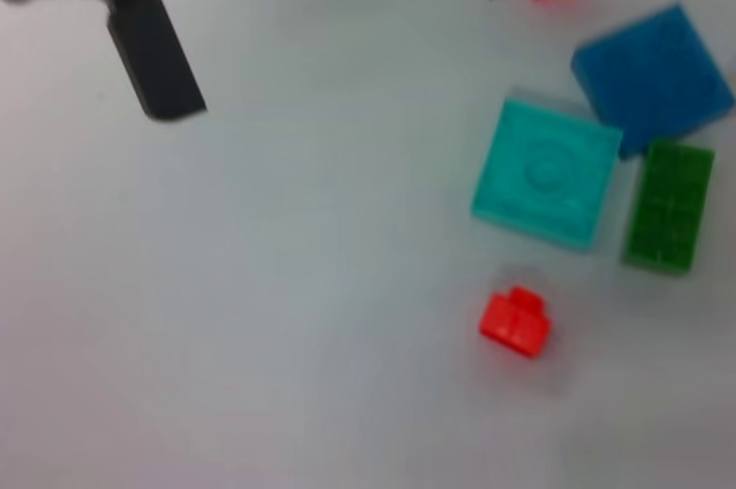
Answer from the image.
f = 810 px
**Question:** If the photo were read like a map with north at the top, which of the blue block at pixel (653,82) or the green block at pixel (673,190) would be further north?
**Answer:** The blue block.

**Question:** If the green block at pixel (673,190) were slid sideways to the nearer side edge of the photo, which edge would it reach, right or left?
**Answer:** Right.

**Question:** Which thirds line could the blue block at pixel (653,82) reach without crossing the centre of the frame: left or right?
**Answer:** Right.

